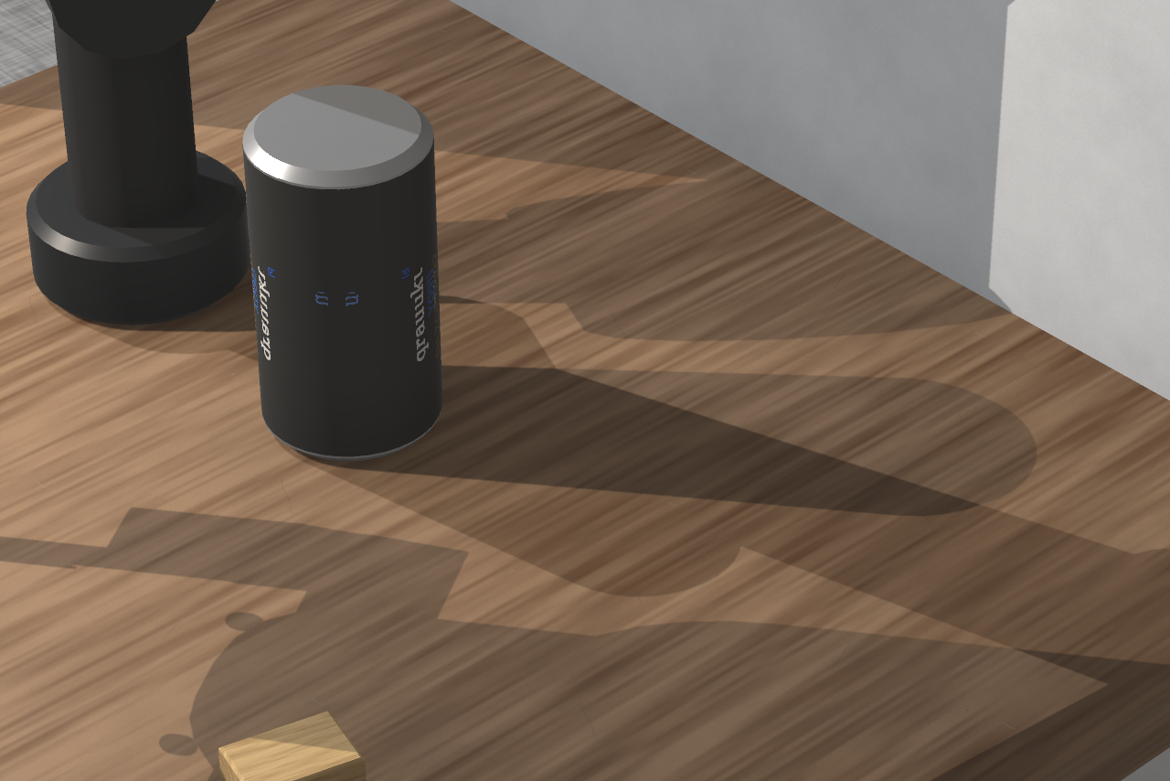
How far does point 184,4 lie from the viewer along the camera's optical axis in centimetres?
119.7

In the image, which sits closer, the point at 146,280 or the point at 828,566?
the point at 828,566

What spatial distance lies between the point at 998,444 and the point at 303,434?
251 mm

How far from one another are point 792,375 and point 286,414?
0.19m

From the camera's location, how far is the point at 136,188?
1.24m

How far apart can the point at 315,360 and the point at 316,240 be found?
0.05 metres

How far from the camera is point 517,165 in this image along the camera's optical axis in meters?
1.36

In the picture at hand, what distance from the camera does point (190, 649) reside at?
1105 millimetres

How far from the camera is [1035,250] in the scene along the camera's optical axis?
124.5 cm

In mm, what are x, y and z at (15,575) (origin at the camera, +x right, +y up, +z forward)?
(-196, -64, 1138)

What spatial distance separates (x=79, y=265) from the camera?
49.12 inches

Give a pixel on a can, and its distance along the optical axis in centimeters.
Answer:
(345,271), 114.0 centimeters

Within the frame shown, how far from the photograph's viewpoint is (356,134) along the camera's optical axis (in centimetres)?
114.0

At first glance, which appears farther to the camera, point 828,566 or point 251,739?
point 828,566

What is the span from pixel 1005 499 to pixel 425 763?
243mm

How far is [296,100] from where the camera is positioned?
1.16 m

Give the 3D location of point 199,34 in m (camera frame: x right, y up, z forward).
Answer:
(-0.169, 0.156, 1.449)

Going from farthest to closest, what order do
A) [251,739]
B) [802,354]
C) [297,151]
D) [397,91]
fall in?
[397,91] > [802,354] > [297,151] > [251,739]
